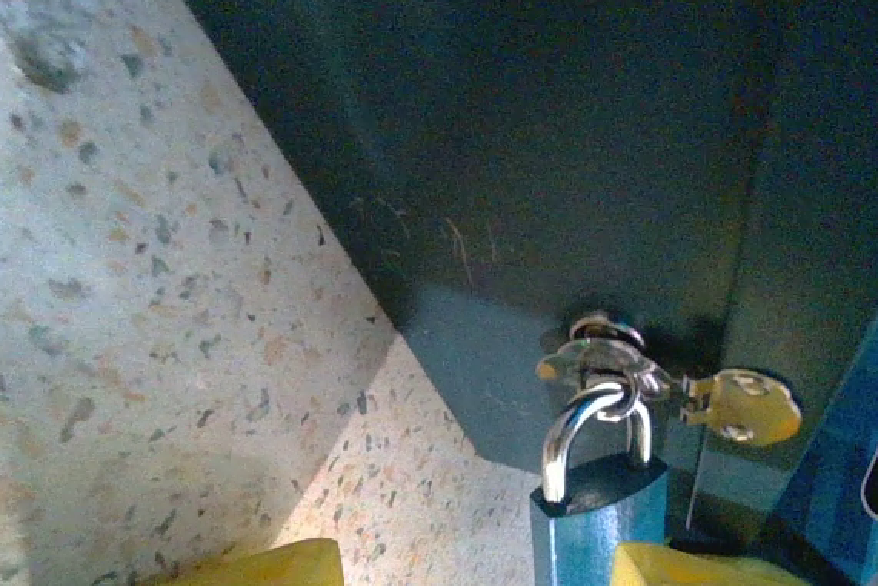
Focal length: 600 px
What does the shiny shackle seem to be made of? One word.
Metal
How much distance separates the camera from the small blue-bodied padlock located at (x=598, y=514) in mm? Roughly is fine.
The picture puts the small blue-bodied padlock located at (x=598, y=514) at a depth of 97 millimetres.
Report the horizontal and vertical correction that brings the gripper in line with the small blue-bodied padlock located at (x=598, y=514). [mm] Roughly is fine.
The horizontal and vertical correction to target the small blue-bodied padlock located at (x=598, y=514) is 20 millimetres to the right and 5 millimetres up.
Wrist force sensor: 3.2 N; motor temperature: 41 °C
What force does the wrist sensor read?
The wrist force sensor reads 3.2 N.
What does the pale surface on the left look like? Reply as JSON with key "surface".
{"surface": "pale, speckled, terrazzo-like"}
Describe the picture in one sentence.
A blue padlock hangs from a lock fitting with a key in it on a dark panel, beside a pale speckled surface, with yellow gripper fingertips at the bottom edge.
